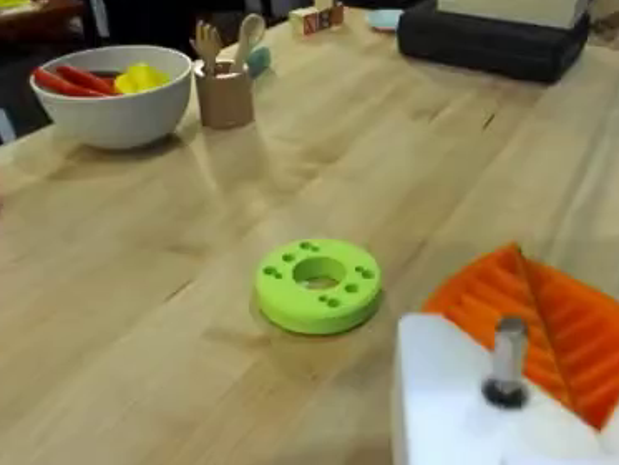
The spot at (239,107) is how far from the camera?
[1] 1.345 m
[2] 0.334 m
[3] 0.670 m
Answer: [3]
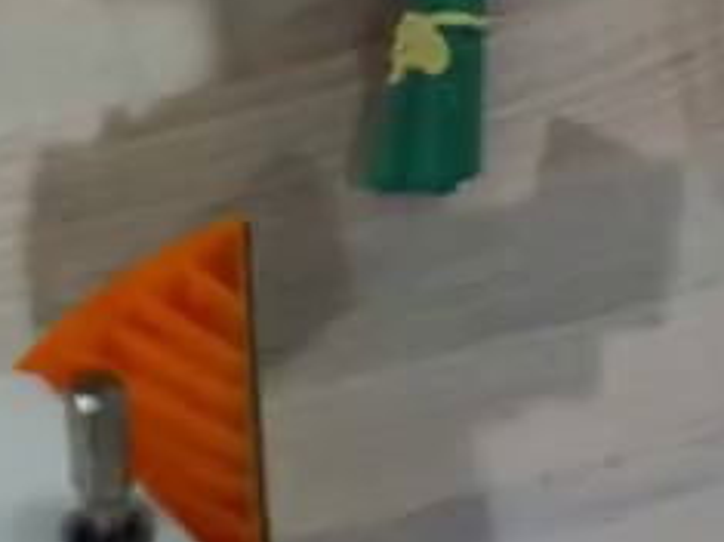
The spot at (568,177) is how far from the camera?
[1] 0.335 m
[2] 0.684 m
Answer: [1]
